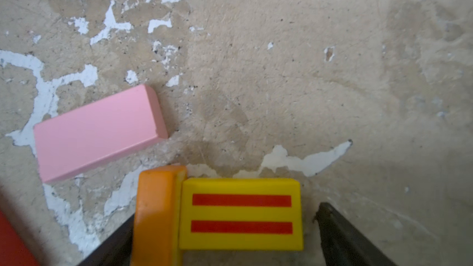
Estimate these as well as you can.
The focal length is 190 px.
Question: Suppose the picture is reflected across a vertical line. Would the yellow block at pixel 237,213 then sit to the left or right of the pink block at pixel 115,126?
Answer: left

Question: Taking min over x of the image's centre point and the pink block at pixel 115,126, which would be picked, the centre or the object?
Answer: the object

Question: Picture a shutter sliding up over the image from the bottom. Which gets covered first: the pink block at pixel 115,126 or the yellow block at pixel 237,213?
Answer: the yellow block

